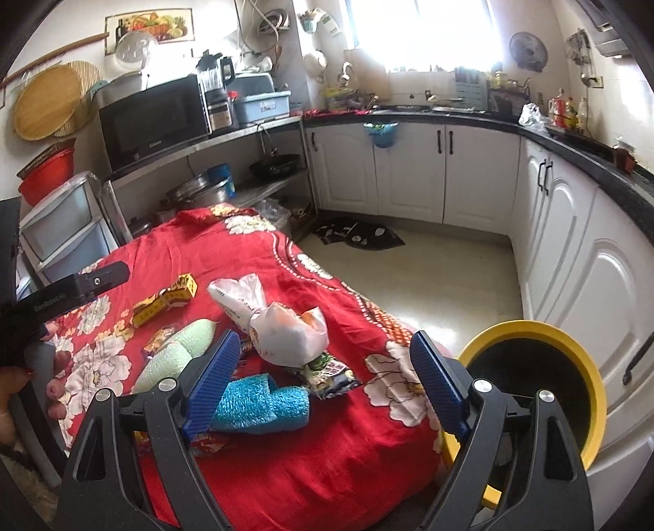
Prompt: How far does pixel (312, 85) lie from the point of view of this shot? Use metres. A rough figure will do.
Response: Looks like 1.48 m.

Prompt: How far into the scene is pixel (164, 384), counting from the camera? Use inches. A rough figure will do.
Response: Its depth is about 3 in.

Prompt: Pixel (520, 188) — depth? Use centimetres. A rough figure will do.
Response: Pixel (520, 188) sits about 91 cm away.

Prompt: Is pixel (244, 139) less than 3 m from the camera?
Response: yes

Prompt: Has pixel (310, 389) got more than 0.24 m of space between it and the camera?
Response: no

